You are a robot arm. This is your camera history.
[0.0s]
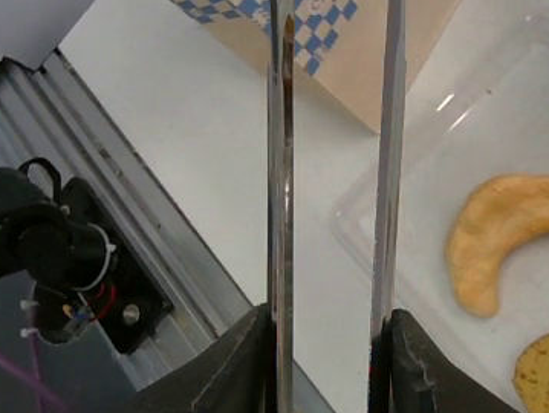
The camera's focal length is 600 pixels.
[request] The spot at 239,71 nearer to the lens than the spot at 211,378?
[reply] no
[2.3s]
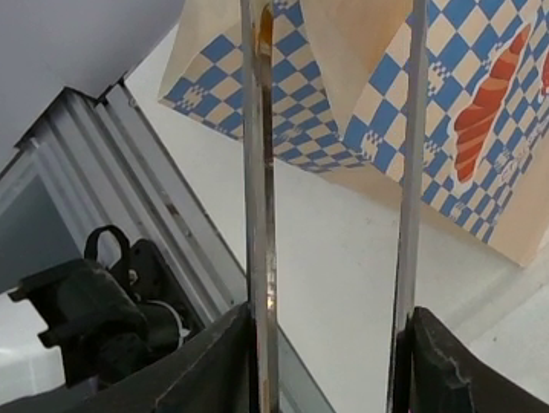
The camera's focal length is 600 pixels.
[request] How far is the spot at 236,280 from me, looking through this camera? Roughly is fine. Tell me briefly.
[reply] Its depth is about 56 centimeters.
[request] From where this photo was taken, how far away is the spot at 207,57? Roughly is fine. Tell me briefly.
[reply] Approximately 25 centimeters.
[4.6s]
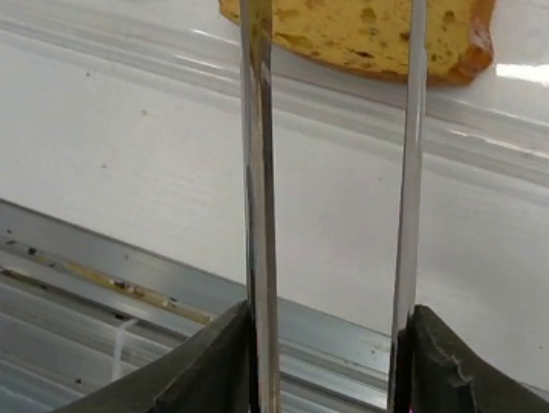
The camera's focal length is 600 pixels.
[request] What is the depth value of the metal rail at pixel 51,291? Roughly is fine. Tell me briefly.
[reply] 37 centimeters or so.
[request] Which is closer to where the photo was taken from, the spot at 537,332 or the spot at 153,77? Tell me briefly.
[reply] The spot at 537,332 is nearer the lens.
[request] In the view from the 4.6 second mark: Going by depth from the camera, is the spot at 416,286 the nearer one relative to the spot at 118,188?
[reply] yes
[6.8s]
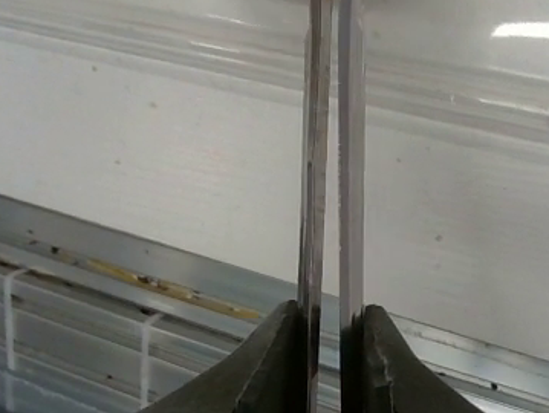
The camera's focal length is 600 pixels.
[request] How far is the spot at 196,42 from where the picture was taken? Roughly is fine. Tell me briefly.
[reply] That's 29 centimeters.
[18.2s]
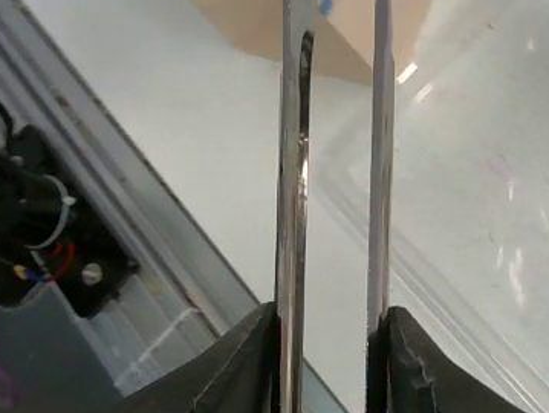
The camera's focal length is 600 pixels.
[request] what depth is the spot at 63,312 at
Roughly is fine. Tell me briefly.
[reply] The depth is 55 centimeters.
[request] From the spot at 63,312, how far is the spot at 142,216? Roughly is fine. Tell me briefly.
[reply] Estimated: 11 centimeters.
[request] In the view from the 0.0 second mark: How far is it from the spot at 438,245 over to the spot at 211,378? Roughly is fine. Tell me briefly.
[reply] Straight line: 38 centimeters.
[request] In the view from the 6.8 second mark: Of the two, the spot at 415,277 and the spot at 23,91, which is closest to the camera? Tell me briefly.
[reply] Pretty sure it's the spot at 415,277.
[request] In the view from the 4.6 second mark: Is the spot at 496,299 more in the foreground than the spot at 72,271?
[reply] yes
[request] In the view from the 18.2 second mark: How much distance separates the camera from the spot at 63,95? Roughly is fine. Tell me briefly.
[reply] About 62 centimeters.
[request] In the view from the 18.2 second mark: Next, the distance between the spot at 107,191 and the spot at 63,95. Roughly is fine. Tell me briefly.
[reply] About 12 centimeters, straight-line.
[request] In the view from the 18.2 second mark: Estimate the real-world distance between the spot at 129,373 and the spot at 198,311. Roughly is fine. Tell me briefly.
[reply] About 8 centimeters, straight-line.
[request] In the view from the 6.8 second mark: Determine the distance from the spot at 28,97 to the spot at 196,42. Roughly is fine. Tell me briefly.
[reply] Best guess: 11 centimeters.
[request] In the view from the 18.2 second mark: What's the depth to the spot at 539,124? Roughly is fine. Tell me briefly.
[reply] Around 39 centimeters.
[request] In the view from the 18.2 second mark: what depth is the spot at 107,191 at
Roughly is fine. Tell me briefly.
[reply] That's 56 centimeters.
